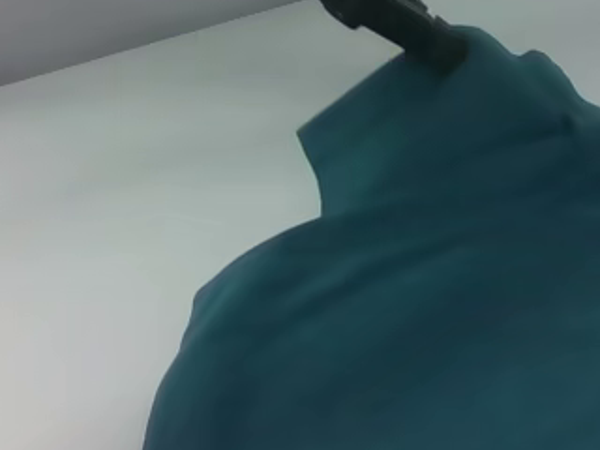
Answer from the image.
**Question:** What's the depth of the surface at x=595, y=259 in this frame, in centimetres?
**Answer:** 48.7 cm.

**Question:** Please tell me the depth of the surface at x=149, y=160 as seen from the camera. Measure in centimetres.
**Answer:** 67.0 cm.

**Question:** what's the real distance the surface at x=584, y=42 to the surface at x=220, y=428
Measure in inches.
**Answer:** 14.8 in.

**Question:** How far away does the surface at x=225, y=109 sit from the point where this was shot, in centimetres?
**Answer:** 71.2 cm.

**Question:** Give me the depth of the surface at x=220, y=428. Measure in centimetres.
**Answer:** 43.8 cm.

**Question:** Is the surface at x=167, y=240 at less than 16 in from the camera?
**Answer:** Nope.

